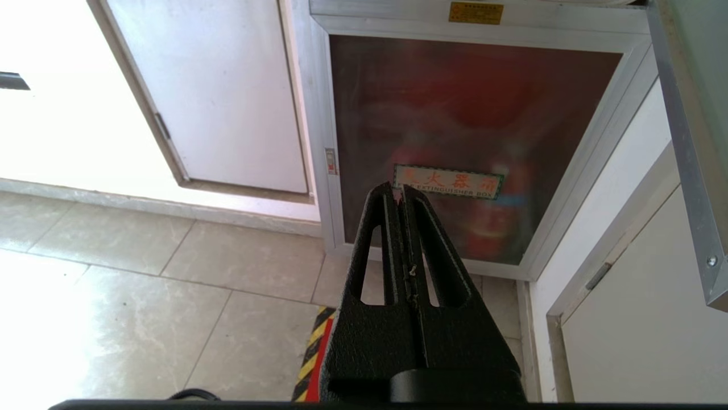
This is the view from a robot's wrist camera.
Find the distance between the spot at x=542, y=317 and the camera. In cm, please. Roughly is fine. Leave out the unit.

108

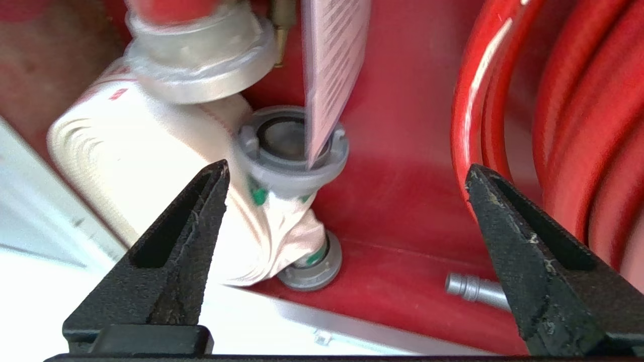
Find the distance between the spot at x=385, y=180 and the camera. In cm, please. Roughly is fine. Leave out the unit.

42

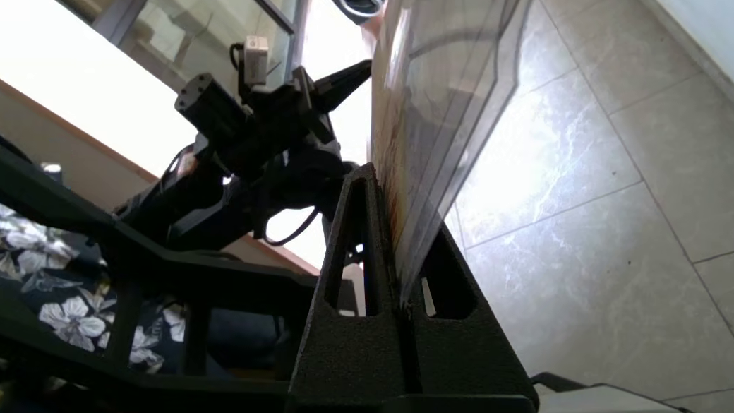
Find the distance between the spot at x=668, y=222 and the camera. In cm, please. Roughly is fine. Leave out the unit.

126

